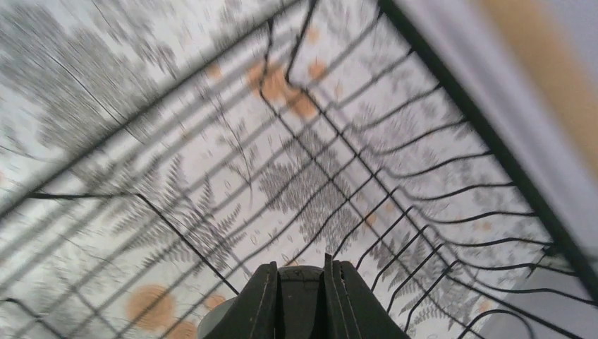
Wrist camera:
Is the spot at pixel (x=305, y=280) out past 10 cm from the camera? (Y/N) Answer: N
